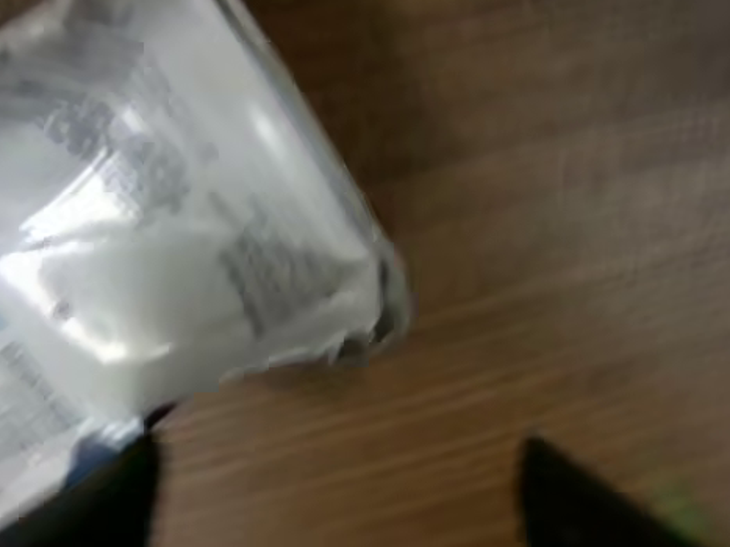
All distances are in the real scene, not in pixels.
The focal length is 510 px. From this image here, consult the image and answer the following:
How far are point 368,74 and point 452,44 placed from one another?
15 millimetres

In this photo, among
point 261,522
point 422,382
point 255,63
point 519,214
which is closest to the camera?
point 255,63

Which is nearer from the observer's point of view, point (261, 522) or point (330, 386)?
point (330, 386)

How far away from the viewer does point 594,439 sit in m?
0.160

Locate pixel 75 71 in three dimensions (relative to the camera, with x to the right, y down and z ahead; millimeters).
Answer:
(-44, -31, 75)

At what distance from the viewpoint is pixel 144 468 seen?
8.3 cm

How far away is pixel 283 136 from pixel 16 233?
47 mm

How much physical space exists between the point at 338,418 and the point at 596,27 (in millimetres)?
103

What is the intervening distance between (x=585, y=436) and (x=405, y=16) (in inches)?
5.28

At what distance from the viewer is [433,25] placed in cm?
8.3

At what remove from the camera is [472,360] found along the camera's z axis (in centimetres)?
12.9

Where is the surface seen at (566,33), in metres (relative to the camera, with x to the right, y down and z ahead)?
(0.034, -0.041, 0.088)

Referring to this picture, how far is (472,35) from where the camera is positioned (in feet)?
0.278

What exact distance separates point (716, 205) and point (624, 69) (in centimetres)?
4.4

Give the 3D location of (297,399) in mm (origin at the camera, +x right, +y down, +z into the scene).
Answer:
(-17, 31, 126)

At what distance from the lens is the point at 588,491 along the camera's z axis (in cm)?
7.1

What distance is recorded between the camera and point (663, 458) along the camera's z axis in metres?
0.174

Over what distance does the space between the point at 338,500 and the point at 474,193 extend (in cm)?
10.5

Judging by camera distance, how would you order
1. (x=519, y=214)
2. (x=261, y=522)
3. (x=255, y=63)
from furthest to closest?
(x=261, y=522), (x=519, y=214), (x=255, y=63)

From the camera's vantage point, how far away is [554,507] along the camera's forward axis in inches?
3.07

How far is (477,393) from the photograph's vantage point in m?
0.137

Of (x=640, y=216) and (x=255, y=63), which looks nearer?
(x=255, y=63)

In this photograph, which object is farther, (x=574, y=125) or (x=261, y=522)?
(x=261, y=522)
